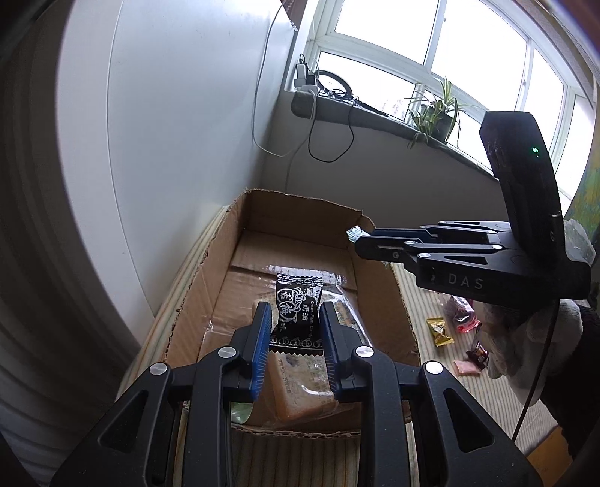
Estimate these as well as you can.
(1) Is point [385, 136] or the black candy packet seen at [298, 304] the nearer one?
Solution: In this photo, of point [385, 136] and the black candy packet seen at [298, 304], the one closer to the camera is the black candy packet seen at [298, 304].
(2) how far is it point [323, 445] to the black candy packet seen at [298, 304]
Solution: In the real scene, point [323, 445] and the black candy packet seen at [298, 304] are separated by 12.6 cm, point to point.
(3) farther from camera: point [323, 445] than point [330, 352]?
Solution: Yes
(4) Depth-wise, which is further back, point [214, 80] or point [284, 297]?
Solution: Comparing point [214, 80] with point [284, 297], the object at greater depth is point [214, 80].
(5) What is the distance between the camera and point [278, 194]?
Solution: The estimated depth of point [278, 194] from the camera is 29.1 cm.
(6) How far would I have to move to get from point [284, 297] to point [330, 352] in a straight line?
Solution: distance from point [284, 297] to point [330, 352] is roughly 5.1 cm
